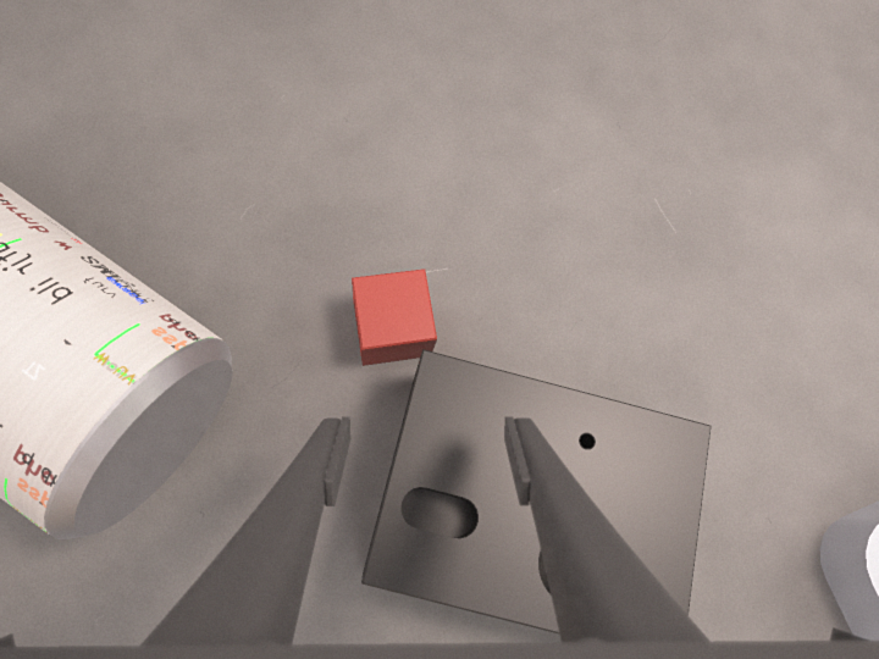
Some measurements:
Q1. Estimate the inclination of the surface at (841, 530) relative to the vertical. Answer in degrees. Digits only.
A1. 0

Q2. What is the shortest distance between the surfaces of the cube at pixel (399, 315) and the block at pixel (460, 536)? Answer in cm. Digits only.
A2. 0.6

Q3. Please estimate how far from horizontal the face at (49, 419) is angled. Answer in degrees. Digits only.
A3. 10

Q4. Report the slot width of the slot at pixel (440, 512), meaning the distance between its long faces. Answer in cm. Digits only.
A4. 1.1

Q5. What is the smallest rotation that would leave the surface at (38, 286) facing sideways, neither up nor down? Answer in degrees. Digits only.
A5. 61

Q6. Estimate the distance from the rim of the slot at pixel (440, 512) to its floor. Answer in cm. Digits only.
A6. 1.0

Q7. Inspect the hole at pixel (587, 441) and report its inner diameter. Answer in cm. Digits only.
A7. 0.5

